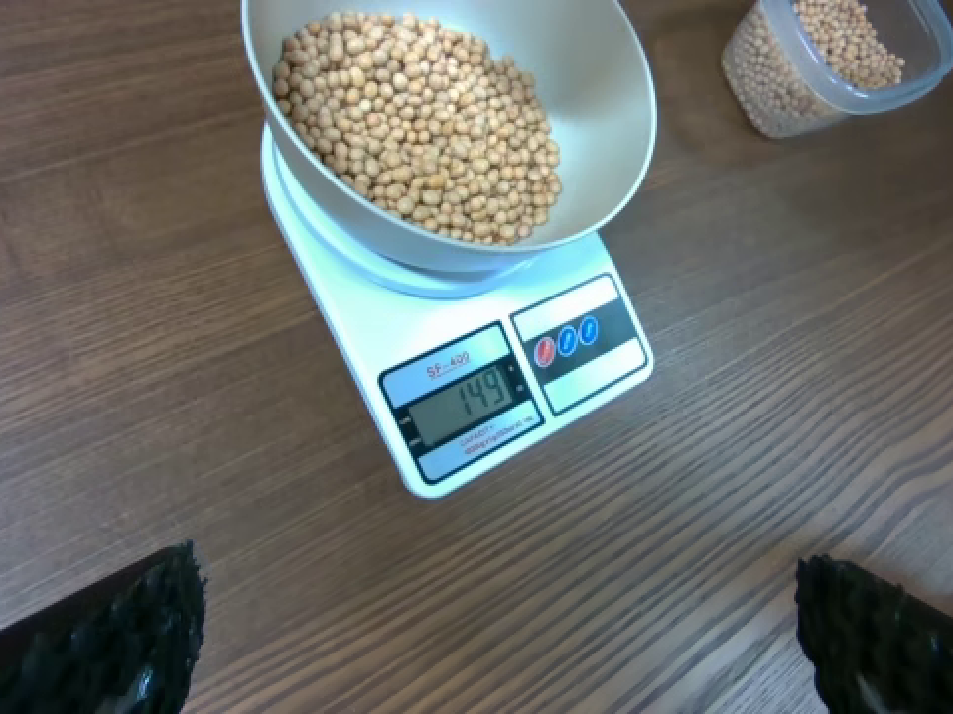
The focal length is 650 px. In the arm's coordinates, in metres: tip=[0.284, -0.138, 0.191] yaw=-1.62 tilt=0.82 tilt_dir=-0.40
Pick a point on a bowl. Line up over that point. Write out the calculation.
Bowl: pixel (568, 38)
Spot straight below the gripper: (349, 565)
Gap right in the picture ≈ 0.072 m
Gap up in the picture ≈ 0.239 m
Picture right, in the arm's axes = (cos(yaw), sin(yaw)) = (cos(-1.62), sin(-1.62)) = (-0.049, -0.999)
Picture up, in the arm's axes = (-sin(yaw), cos(yaw)) = (0.999, -0.049)
Move = gap right × picture right + gap up × picture up = 0.072 × (-0.049, -0.999) + 0.239 × (0.999, -0.049) = (0.235, -0.084) m
Target = tip + move = (0.284, -0.138) + (0.235, -0.084) = (0.519, -0.222) m
Length of the move = √(0.235² + (-0.084)²) = 0.250 m
Already lined up (within 0.02 m)? 0.250 ≥ 0.02, so no
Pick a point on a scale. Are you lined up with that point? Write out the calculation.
Scale: pixel (485, 354)
Spot straight below the gripper: (349, 565)
Gap right in the picture ≈ 0.053 m
Gap up in the picture ≈ 0.097 m
Picture right, in the arm's axes = (cos(yaw), sin(yaw)) = (cos(-1.62), sin(-1.62)) = (-0.049, -0.999)
Picture up, in the arm's axes = (-sin(yaw), cos(yaw)) = (0.999, -0.049)
Move = gap right × picture right + gap up × picture up = 0.053 × (-0.049, -0.999) + 0.097 × (0.999, -0.049) = (0.094, -0.058) m
Target = tip + move = (0.284, -0.138) + (0.094, -0.058) = (0.378, -0.196) m
Length of the move = √(0.094² + (-0.058)²) = 0.110 m
Lined up (within 0.02 m)? 0.110 ≥ 0.02, so no
